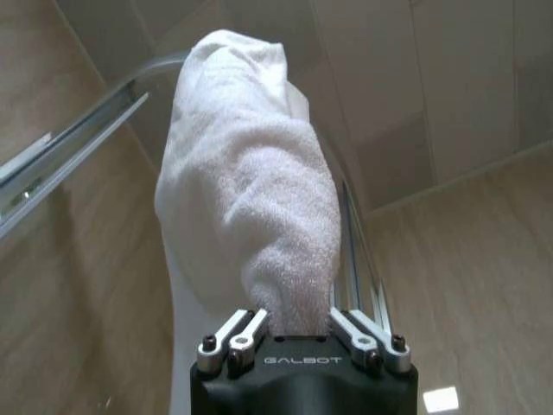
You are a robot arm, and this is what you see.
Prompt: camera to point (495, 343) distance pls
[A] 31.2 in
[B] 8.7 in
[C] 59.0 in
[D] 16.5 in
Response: A

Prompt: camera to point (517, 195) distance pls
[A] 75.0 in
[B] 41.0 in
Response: B

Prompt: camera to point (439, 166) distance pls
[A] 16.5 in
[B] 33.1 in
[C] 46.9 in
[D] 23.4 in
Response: C

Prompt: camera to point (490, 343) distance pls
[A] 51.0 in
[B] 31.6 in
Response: B

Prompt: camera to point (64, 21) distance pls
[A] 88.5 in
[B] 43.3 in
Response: B

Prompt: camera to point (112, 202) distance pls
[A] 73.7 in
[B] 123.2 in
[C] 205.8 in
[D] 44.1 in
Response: D

